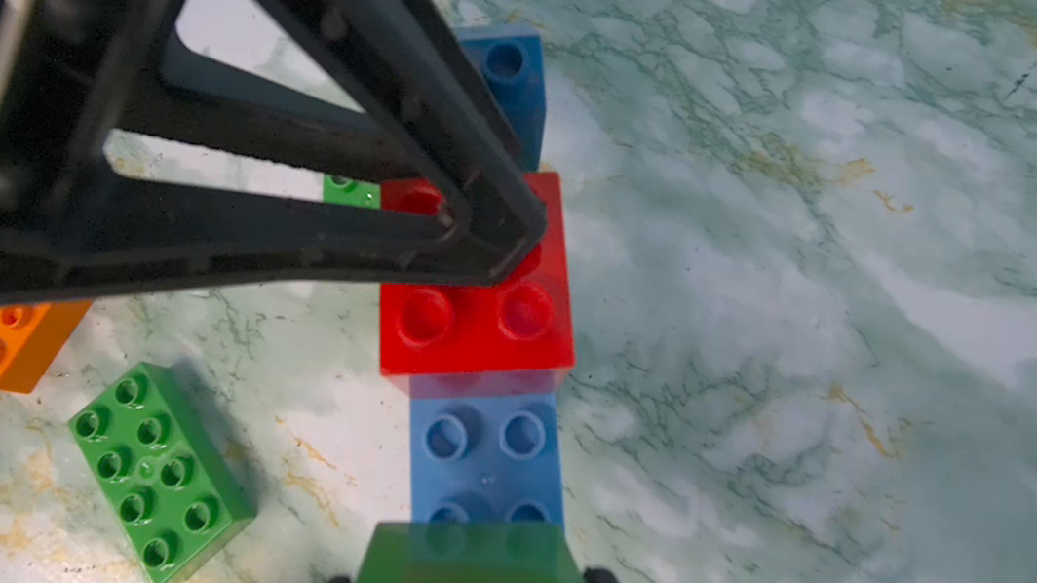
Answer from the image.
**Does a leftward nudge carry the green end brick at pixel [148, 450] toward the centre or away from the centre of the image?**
away from the centre

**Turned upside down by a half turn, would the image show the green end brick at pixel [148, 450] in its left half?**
no

